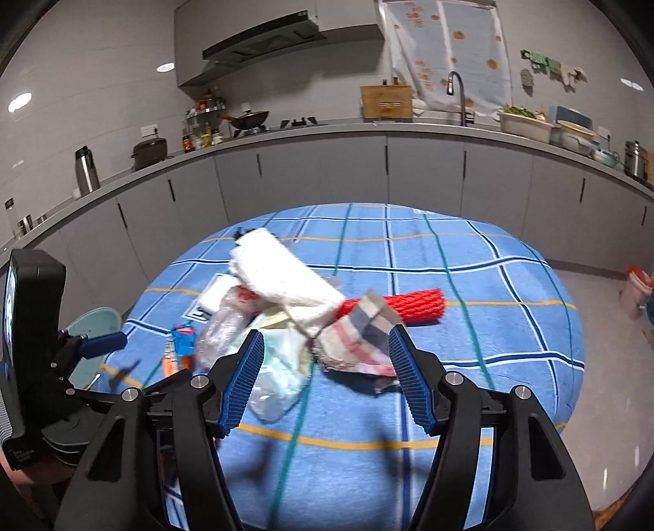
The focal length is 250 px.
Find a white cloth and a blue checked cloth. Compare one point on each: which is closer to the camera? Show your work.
White cloth: at (266, 268), depth ≈ 21.7 cm
Blue checked cloth: at (350, 452), depth ≈ 13.6 cm
Comparison: 13.6 < 21.7
Answer: blue checked cloth
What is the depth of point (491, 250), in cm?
30.5
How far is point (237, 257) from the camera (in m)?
0.214
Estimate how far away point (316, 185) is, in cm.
150.1
